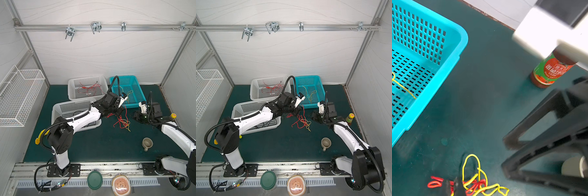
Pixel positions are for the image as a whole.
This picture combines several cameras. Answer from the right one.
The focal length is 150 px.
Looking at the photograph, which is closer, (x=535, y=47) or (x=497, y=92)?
(x=535, y=47)

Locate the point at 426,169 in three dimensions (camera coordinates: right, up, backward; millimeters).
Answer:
(-111, -117, -234)

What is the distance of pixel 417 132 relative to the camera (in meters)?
0.26

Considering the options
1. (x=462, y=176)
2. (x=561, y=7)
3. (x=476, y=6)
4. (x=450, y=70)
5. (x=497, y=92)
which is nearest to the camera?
(x=561, y=7)

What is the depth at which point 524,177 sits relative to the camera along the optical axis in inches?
5.20

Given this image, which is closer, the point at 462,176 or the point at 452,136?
the point at 462,176

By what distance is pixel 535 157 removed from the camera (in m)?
0.13

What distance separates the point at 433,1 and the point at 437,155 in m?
0.44

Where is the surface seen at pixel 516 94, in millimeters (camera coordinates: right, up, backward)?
(56, 8, -378)

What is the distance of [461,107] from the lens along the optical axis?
0.31 meters

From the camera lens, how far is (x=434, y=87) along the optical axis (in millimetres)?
197

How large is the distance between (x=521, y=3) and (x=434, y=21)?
0.33m

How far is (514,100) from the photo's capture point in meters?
0.37

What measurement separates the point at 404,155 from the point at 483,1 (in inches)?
20.48

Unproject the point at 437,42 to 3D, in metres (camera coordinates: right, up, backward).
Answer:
(-0.111, 0.109, -0.296)

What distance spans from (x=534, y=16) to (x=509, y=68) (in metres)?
0.29

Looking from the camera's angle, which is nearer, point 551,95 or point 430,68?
point 551,95

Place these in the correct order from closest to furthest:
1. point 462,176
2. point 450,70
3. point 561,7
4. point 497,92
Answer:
point 561,7 < point 450,70 < point 462,176 < point 497,92

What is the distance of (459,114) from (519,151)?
0.19 m

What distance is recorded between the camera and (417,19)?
276 mm

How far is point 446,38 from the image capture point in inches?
11.06

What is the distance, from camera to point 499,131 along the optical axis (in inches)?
12.52

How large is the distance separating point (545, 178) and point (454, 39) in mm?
245
